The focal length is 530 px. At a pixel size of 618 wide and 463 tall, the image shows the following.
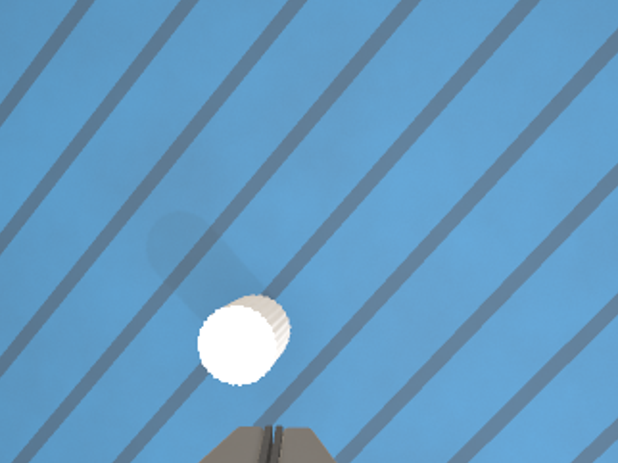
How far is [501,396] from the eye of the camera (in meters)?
0.204

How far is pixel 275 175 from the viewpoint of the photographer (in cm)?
21.5

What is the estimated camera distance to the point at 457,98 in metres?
0.205

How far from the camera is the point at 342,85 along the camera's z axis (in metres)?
0.210

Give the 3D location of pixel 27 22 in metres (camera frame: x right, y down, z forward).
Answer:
(-0.116, -0.086, 0.228)

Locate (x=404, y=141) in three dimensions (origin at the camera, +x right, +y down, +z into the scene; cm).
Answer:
(3.7, -3.5, 20.8)

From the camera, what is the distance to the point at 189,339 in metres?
0.221

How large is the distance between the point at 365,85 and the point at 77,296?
14.8 cm

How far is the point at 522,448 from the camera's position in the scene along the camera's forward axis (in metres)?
0.203

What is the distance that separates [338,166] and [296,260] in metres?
0.041

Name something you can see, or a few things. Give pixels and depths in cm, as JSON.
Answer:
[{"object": "cap", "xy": [244, 339], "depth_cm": 18.7}]

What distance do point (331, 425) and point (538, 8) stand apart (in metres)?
0.179

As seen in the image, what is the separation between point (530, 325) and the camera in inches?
7.95

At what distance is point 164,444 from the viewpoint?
8.78 inches

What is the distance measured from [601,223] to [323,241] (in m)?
0.106

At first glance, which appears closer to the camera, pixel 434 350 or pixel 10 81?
pixel 434 350
